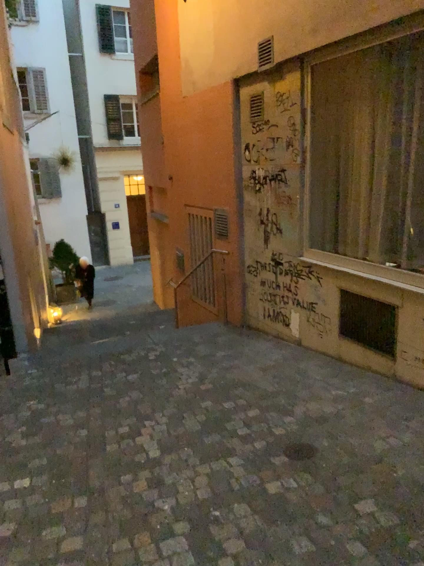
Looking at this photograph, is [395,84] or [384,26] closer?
[384,26]

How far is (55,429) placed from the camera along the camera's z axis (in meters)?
3.10

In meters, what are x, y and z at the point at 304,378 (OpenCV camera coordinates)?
(0.71, 0.77, 3.59)

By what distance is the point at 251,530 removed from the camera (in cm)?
198

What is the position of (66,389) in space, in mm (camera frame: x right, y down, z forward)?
(-1167, 904, 3793)

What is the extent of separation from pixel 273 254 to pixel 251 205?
0.59m

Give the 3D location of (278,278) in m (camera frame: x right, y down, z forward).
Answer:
(0.65, 0.02, 4.55)

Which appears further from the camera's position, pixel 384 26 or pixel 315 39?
pixel 315 39

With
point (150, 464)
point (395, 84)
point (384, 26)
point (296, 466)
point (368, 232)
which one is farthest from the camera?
point (368, 232)

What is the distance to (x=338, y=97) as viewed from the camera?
3820 millimetres

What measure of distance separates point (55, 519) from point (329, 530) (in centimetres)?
123

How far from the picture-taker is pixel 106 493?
2.34 metres

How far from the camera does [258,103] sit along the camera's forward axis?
443 cm

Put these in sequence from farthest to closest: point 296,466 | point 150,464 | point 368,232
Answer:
point 368,232 → point 150,464 → point 296,466

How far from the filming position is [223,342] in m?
4.75

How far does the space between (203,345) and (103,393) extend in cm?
133

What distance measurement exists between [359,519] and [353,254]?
7.78ft

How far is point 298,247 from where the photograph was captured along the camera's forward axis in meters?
4.27

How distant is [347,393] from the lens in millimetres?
3207

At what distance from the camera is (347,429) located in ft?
8.95

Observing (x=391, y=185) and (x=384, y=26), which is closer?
(x=384, y=26)

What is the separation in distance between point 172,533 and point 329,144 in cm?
321

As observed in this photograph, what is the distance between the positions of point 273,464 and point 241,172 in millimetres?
3192
